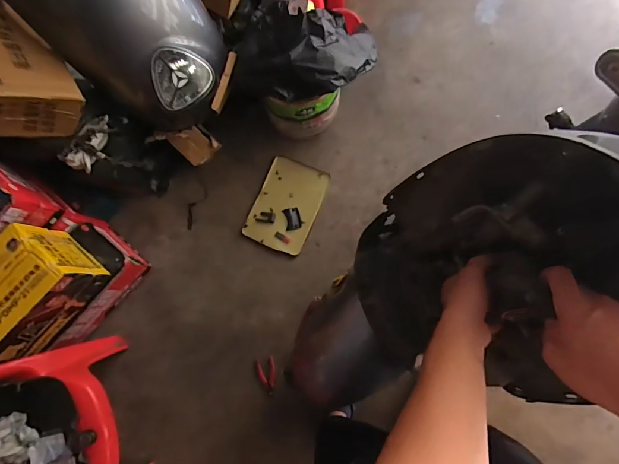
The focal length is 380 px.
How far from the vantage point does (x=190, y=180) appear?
1.310 metres

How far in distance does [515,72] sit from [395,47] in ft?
1.461

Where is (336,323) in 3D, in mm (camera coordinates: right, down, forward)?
(59, 199, 840)

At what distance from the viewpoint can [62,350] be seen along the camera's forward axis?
1.056 metres

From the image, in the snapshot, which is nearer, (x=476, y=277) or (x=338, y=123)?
(x=476, y=277)

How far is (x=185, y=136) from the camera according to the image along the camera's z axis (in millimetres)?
1223

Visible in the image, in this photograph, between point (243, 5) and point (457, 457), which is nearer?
point (457, 457)

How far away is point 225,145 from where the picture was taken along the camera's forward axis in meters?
1.293

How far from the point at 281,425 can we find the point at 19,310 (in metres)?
0.803

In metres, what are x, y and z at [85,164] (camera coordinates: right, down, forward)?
(-0.618, -0.186, 1.061)

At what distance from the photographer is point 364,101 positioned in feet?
4.288

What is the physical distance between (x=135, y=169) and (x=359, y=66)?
2.525 ft

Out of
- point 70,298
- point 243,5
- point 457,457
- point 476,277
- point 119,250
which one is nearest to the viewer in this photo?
point 457,457

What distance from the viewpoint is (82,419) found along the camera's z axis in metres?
0.967

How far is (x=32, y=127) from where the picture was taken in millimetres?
962

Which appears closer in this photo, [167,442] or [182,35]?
[182,35]

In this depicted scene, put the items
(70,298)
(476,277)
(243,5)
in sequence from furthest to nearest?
(243,5), (70,298), (476,277)

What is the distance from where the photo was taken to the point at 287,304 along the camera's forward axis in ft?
4.275

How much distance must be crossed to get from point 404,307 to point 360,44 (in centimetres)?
78.7

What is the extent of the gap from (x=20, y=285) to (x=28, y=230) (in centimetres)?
13.4

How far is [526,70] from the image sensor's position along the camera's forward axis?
138.7cm

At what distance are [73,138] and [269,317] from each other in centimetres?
78.0

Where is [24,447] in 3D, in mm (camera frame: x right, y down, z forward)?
(-699, 528, 944)
